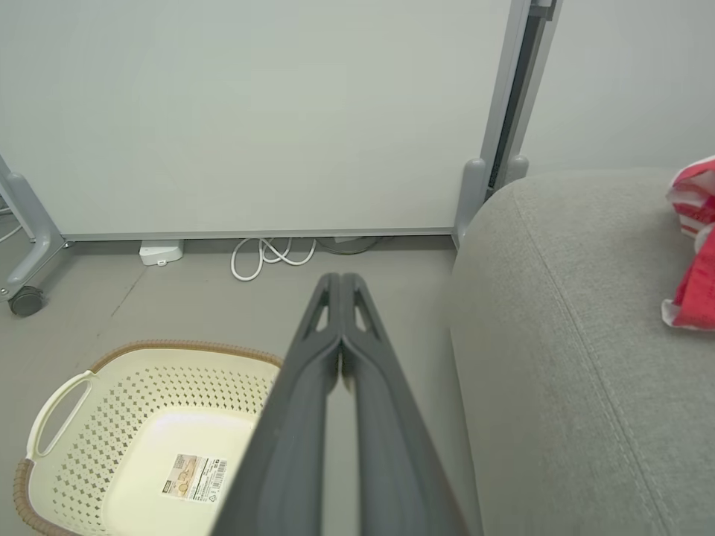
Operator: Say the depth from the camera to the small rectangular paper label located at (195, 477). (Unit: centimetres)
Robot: It's roughly 49.1 centimetres from the lens.
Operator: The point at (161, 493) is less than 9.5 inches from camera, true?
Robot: No.
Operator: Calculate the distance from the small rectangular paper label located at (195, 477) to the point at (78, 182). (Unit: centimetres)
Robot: approx 63.7 centimetres
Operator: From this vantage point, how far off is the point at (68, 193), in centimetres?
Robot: It's about 74.1 centimetres away.
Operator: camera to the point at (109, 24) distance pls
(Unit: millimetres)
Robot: Around 537 millimetres.
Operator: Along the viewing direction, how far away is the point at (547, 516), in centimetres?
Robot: I'd say 24.0 centimetres.
